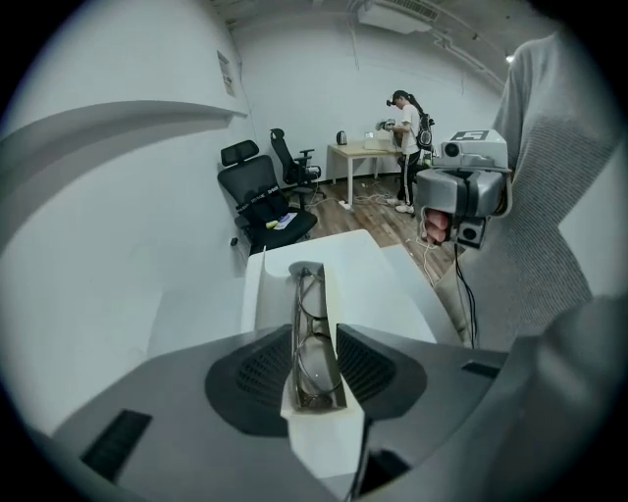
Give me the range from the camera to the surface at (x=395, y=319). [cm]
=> Around 16.0 cm.
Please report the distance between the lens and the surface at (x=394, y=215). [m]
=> Around 1.830 m.
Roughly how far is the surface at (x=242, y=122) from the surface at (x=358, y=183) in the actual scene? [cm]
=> Around 217.1 cm.
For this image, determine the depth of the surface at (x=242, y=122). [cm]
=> Around 158.9 cm.
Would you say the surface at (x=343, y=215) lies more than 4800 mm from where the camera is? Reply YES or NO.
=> NO.
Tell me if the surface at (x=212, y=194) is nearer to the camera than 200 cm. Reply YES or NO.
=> YES.
